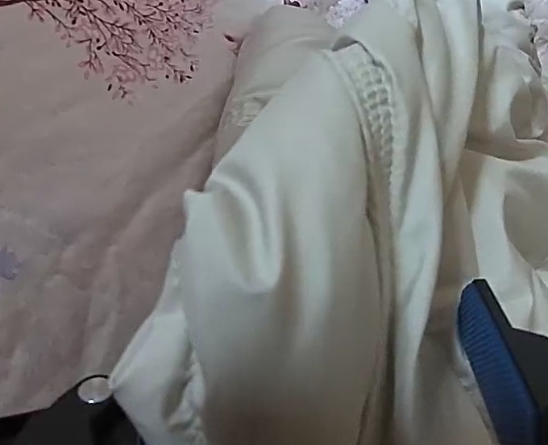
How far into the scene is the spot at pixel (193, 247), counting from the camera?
9.5cm
